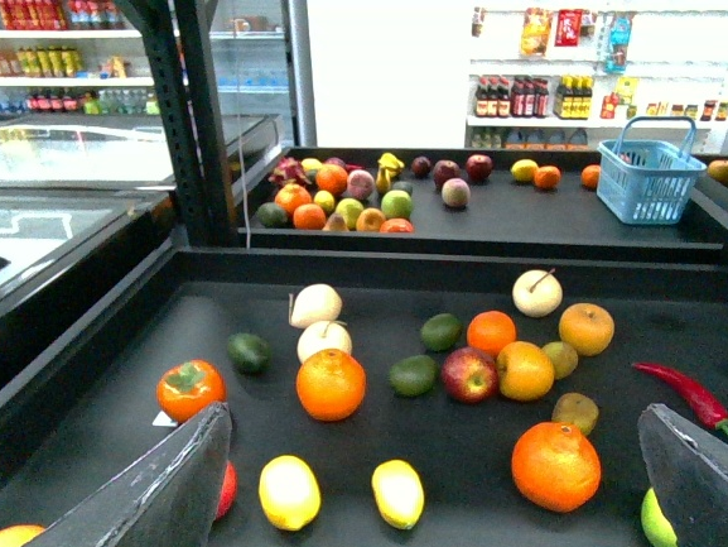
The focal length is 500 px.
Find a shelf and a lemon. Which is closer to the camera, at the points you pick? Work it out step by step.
Shelf: at (125, 340), depth ≈ 86.0 cm
Lemon: at (398, 492), depth ≈ 56.2 cm
Compare the depths: 56.2 < 86.0
Answer: lemon
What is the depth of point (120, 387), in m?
0.775
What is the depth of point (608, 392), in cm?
75.3
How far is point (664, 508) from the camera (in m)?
0.093
